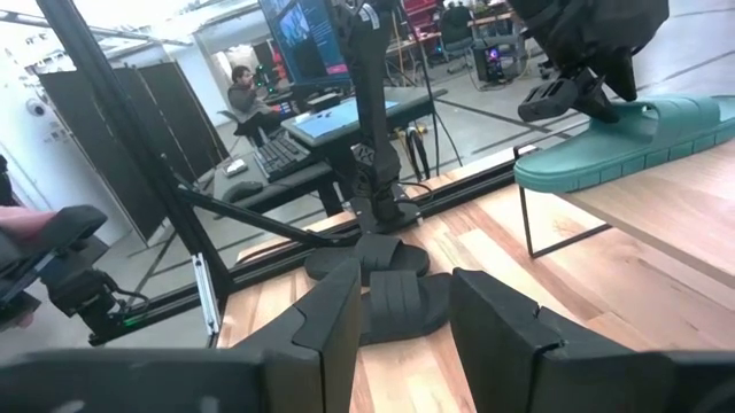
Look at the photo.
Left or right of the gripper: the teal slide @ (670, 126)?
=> Right.
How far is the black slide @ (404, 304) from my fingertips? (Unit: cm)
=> About 40.6cm.
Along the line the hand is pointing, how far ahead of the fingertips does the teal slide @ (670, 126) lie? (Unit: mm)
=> About 302mm.
